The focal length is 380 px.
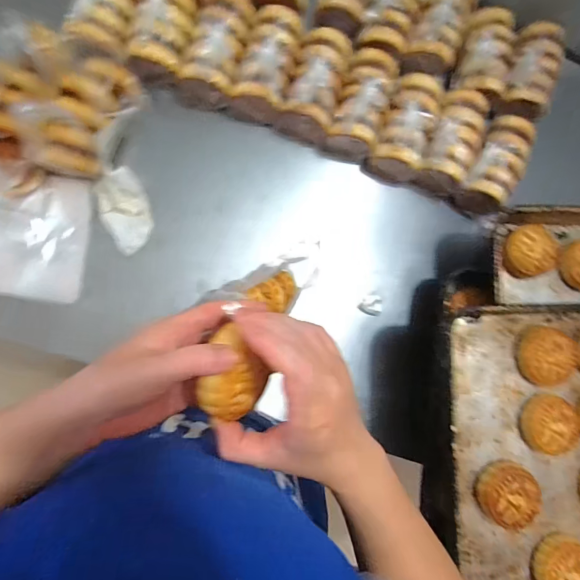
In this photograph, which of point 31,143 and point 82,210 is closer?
point 31,143

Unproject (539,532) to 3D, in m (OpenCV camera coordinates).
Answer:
(0.330, 0.321, 0.509)

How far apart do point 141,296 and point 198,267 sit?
0.10 meters

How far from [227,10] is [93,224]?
1.216 ft

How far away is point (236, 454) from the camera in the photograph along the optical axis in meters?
0.28

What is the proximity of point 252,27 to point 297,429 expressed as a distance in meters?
0.58

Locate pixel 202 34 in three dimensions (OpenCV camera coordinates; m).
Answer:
(-0.125, -0.366, 0.550)

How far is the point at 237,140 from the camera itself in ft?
1.93

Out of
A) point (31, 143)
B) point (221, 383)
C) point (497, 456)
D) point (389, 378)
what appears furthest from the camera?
point (389, 378)

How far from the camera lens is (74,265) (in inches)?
22.08

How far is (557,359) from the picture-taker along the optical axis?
1.648ft

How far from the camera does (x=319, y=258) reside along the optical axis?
0.65 meters

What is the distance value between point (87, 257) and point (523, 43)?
791 mm

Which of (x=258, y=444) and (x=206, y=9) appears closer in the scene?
(x=258, y=444)

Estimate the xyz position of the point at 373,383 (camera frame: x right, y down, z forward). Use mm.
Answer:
(137, 153, 628)

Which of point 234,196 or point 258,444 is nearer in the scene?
point 258,444

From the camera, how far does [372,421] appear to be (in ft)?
2.05

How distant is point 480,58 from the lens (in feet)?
2.01

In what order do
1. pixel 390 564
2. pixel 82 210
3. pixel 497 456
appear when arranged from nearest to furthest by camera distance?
1. pixel 390 564
2. pixel 497 456
3. pixel 82 210

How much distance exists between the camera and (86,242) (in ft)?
1.85

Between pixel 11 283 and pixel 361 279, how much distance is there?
53.1 centimetres

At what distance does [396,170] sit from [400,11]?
0.826 ft

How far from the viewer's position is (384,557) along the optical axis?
0.30 m
